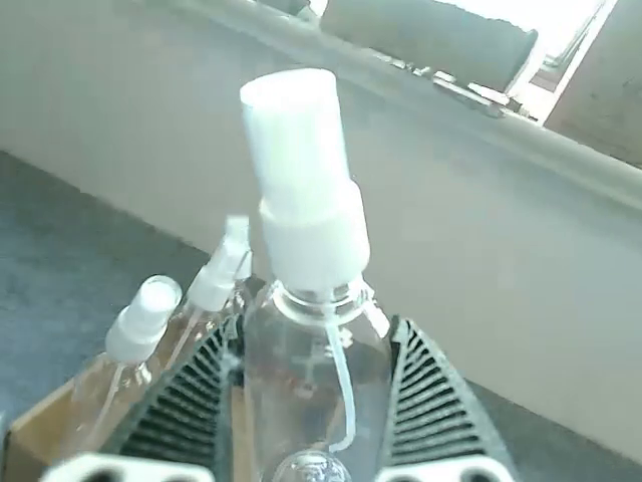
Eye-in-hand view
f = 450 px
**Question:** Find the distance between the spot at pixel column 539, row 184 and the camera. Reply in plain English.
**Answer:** The range from the camera to the spot at pixel column 539, row 184 is 0.428 m.

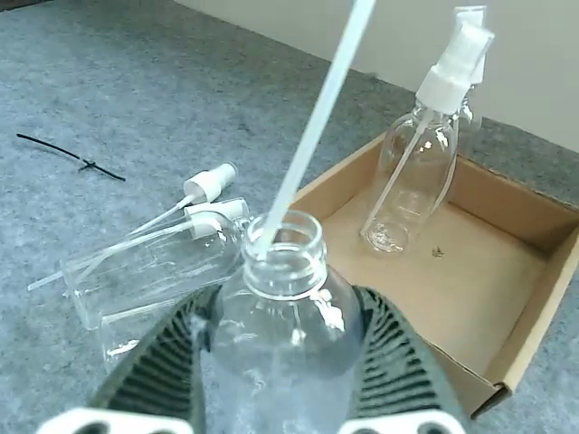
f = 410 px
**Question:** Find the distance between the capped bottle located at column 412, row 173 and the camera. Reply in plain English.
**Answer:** The range from the camera to the capped bottle located at column 412, row 173 is 0.240 m.

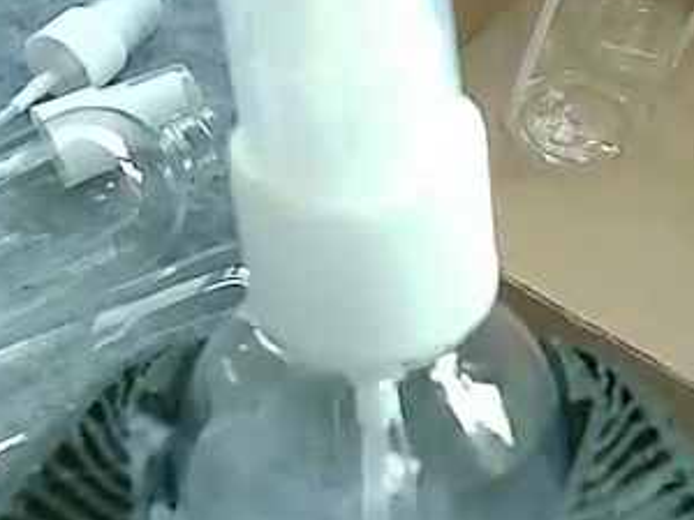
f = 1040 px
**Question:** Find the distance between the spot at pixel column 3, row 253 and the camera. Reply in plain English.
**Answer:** The range from the camera to the spot at pixel column 3, row 253 is 0.260 m.

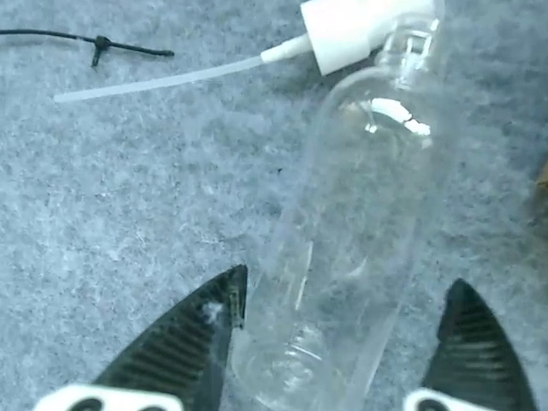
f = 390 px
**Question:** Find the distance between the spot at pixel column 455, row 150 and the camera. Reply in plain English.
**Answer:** The range from the camera to the spot at pixel column 455, row 150 is 0.123 m.

